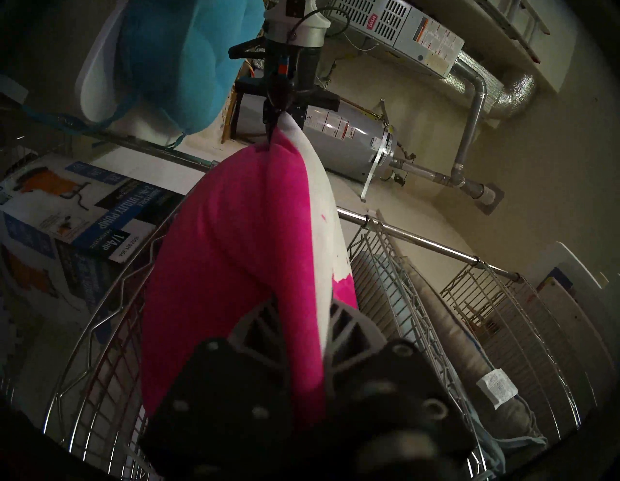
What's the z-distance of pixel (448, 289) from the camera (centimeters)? 73.0 centimeters
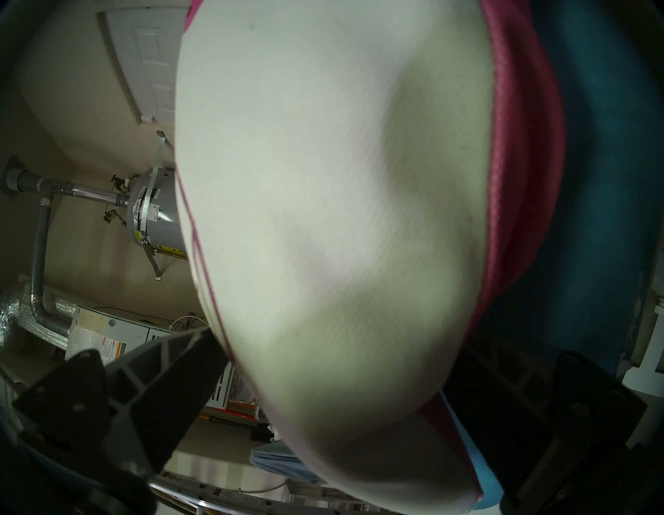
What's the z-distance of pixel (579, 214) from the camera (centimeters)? 7.8 centimeters
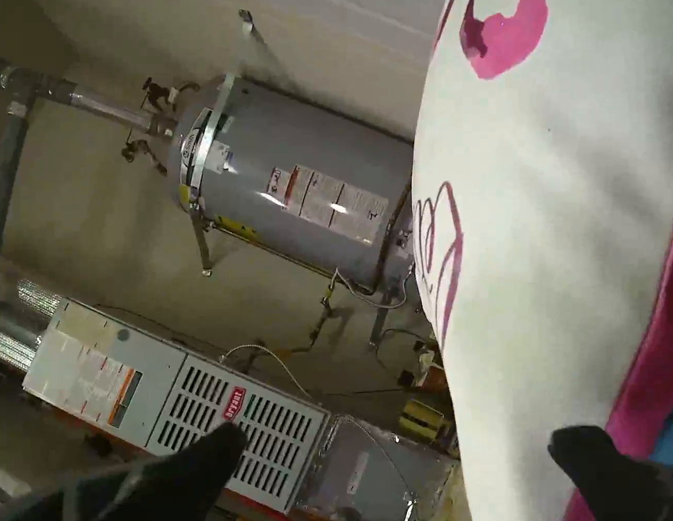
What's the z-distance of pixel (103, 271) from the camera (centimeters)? 252.7 centimeters
